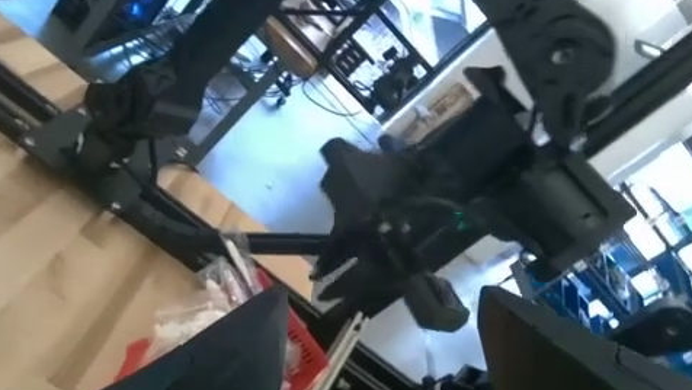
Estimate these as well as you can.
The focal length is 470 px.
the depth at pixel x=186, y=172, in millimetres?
722 mm
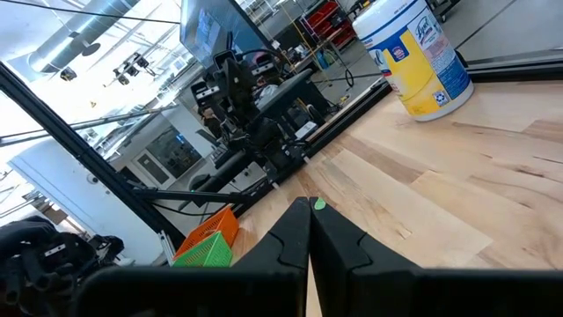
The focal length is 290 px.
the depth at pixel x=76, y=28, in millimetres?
3363 mm
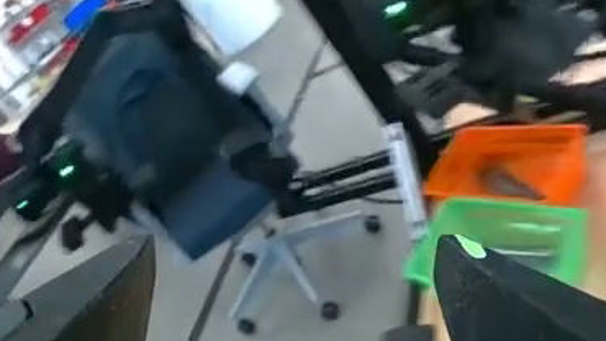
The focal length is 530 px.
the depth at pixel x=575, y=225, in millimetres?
514 mm
